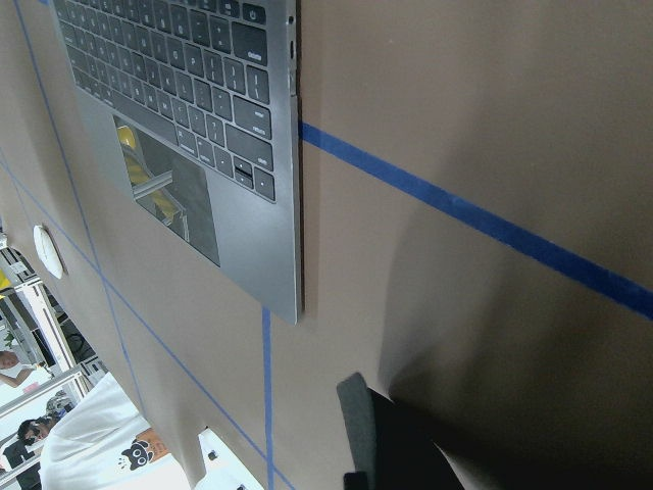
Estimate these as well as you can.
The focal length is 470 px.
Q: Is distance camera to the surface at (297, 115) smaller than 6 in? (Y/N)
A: N
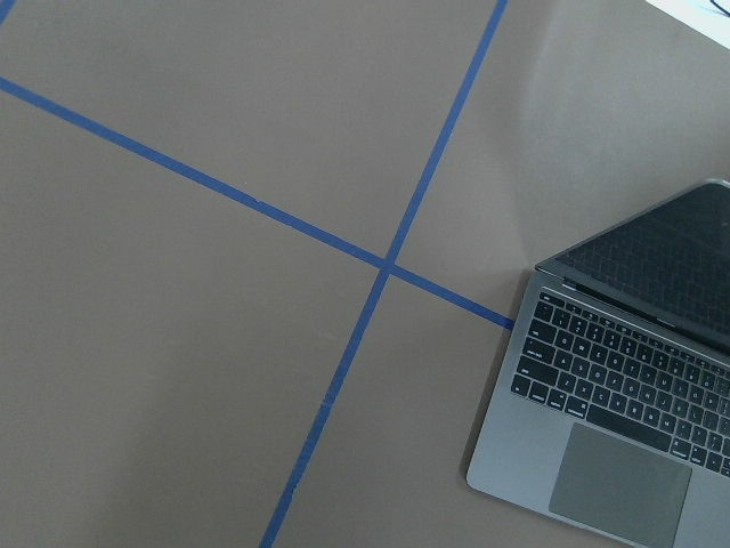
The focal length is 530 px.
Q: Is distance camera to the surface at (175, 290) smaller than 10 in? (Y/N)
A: N
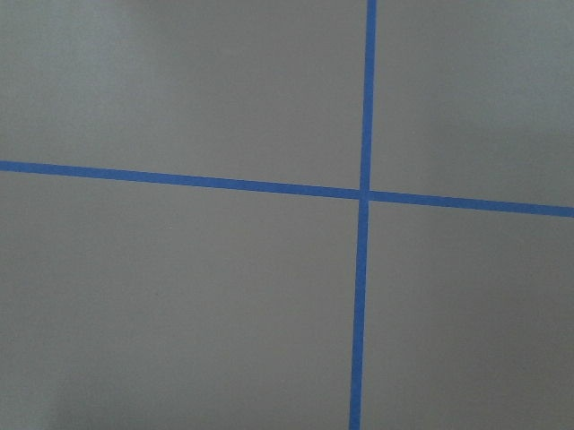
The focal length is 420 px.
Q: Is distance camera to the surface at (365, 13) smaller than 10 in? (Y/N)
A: N
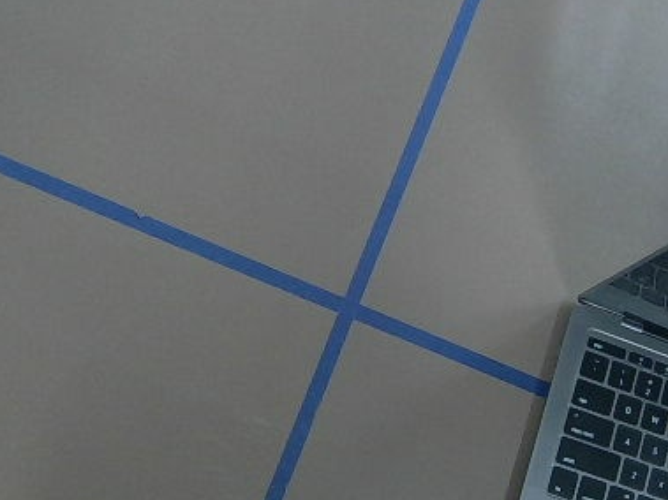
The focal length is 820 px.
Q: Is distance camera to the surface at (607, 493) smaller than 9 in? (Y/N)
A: N
